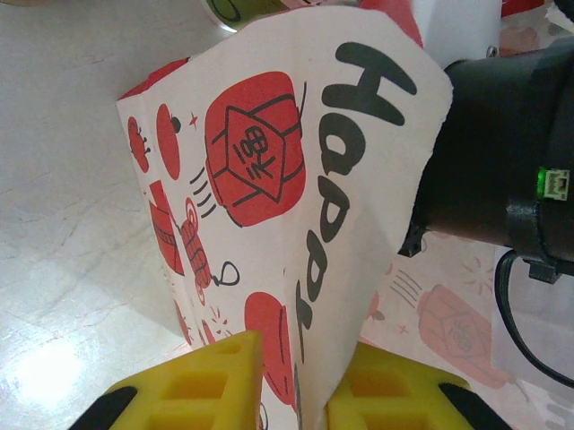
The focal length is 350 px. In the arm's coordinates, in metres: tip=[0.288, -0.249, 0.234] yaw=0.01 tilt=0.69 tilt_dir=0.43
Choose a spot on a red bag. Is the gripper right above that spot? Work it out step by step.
Red bag: at (260, 161)
Going straight down, the gripper lands at: (110, 222)
Offset right in the picture ≈ 0.014 m
Offset up in the picture ≈ 0.048 m
Picture right, in the arm's axes = (cos(yaw), sin(yaw)) = (cos(0.01), sin(0.01)) = (1.000, 0.010)
Picture up, in the arm's axes = (-sin(yaw), cos(yaw)) = (-0.010, 1.000)
Move = offset right × picture right + offset up × picture up = 0.014 × (1.000, 0.010) + 0.048 × (-0.010, 1.000) = (0.014, 0.048) m
Target = tip + move = (0.288, -0.249) + (0.014, 0.048) = (0.302, -0.201) m
Length of the move = √(0.014² + 0.048²) = 0.050 m
Lined up (within 0.02 m)? 0.050 ≥ 0.02, so no
